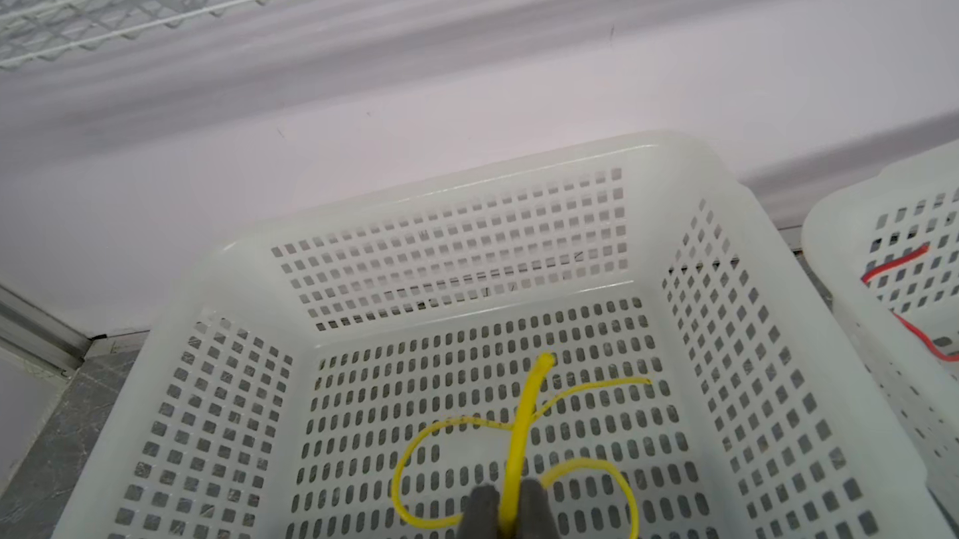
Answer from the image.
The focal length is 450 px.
**Question:** quick check: the white basket located at (375, 316) left or right of the tool tip
**Answer:** left

**Question:** Is the white basket located at (375, 316) beyond where the jaws end up after a 10 centimetres advance along their pointing direction? Return a boolean.
**Answer:** True

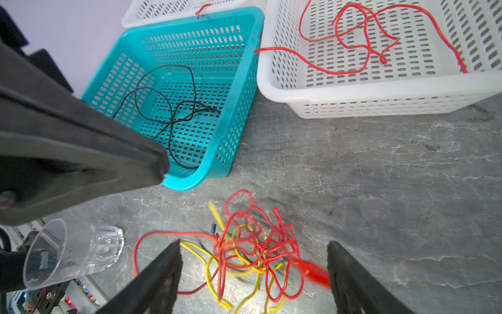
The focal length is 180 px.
**Question:** quick check: the teal basket located at (211, 44) left or right of the tool tip
**Answer:** left

**Question:** Is the teal basket located at (211, 44) beyond where the jaws end up after a 13 centimetres advance along their pointing direction? Return a boolean.
**Answer:** True

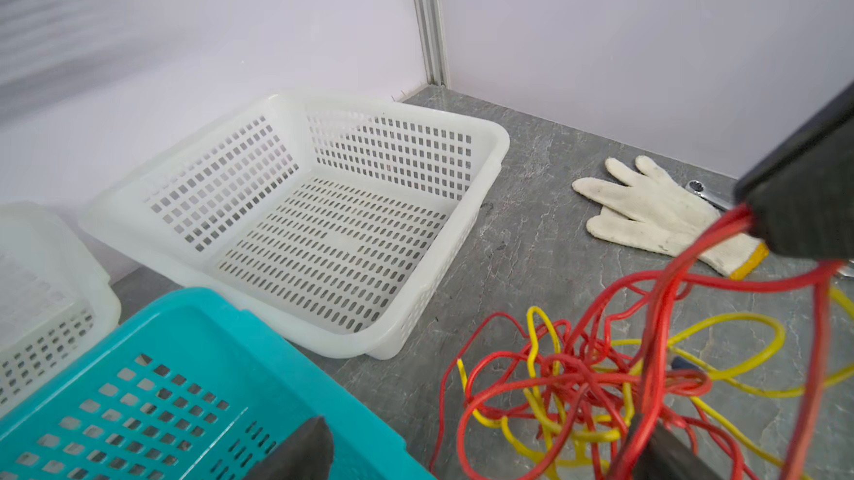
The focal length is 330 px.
**Question:** quick check: the teal basket located at (137, 437) left or right of the tool tip
**Answer:** left

**Question:** Is the teal basket located at (137, 437) beyond where the jaws end up after a 5 centimetres advance along their pointing direction? Return a boolean.
**Answer:** True

